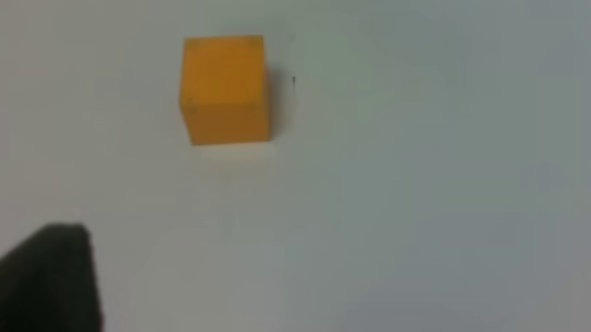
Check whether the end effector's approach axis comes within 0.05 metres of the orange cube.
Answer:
nope
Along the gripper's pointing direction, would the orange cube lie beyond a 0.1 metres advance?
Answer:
yep
